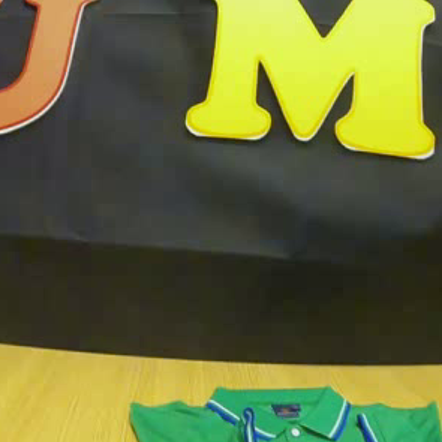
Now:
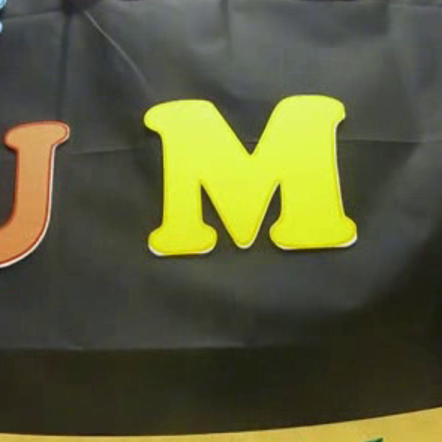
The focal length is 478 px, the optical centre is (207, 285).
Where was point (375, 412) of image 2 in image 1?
[416, 360]
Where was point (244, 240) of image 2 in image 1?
[304, 131]
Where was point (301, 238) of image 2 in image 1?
[371, 140]
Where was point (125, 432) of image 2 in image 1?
[125, 351]
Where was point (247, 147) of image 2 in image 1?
[320, 29]
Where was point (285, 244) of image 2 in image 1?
[351, 144]
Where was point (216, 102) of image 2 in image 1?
out of view
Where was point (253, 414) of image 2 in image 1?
[281, 344]
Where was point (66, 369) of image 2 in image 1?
[61, 267]
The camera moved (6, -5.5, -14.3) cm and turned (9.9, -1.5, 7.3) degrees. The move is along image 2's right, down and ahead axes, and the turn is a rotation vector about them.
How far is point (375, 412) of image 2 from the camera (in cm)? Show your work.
Same point in image 1: (416, 360)
Lens distortion: too large to triangulate
Depth ≈ 77.6 cm
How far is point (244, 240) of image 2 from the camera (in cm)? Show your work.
Same point in image 1: (304, 131)
Lens distortion: too large to triangulate
Depth ≈ 76.4 cm
